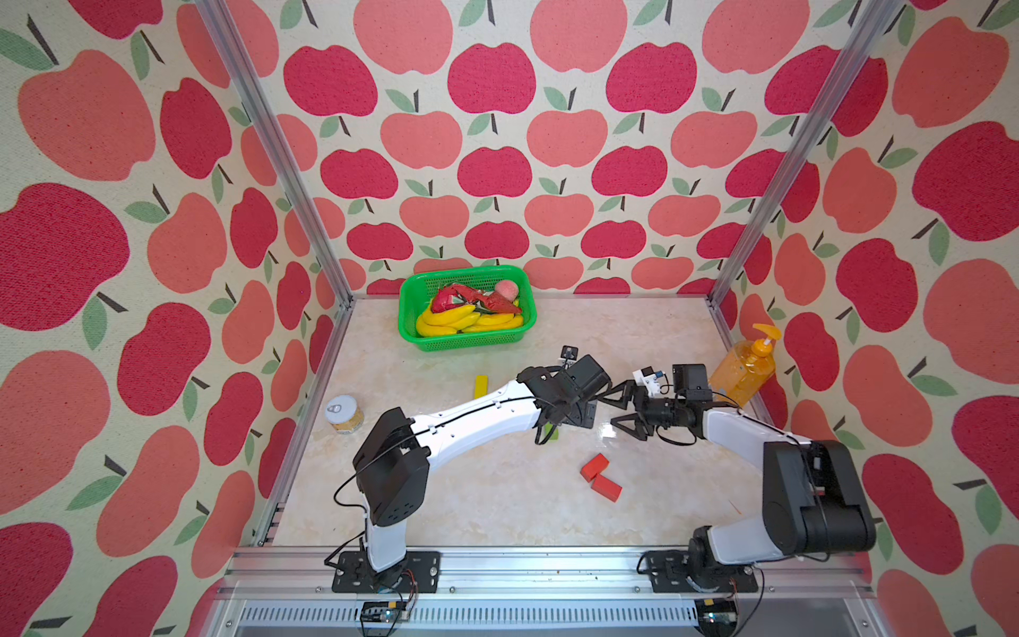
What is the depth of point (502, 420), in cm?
53.0
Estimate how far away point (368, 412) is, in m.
0.98
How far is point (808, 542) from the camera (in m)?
0.44
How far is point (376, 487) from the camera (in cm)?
47.9
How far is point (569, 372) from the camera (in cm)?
63.6
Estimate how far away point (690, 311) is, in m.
1.20
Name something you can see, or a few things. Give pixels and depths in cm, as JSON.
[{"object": "pink peach", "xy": [509, 288], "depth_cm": 115.6}, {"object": "yellow banana bunch", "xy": [455, 320], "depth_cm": 106.4}, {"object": "small tin can", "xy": [343, 412], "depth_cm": 91.8}, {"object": "aluminium front rail", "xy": [811, 599], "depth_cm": 78.1}, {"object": "green plastic basket", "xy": [419, 287], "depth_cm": 115.3}, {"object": "red snack bag", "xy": [457, 296], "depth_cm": 110.0}]
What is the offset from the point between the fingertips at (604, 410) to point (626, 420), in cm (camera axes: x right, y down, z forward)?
5.4, 2.7, 1.3
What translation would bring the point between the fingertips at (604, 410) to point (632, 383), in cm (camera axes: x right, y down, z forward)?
4.3, -6.9, -6.6
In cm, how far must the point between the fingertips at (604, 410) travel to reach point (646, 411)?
10.5
